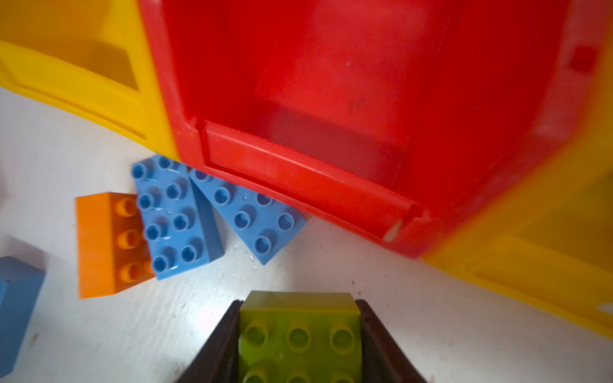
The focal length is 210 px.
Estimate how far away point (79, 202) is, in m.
0.110
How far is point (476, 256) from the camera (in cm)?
8.1
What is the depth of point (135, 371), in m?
0.129
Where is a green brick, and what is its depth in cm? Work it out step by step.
Position in the image: (301, 338)
Edges: (240, 337), (360, 337)
Size in the image = 360 - 240 = 120 px
Actual size ≈ 4.1 cm
Distance from the camera = focal length × actual size / size in the image = 210 × 4.1 / 120 = 7.2 cm
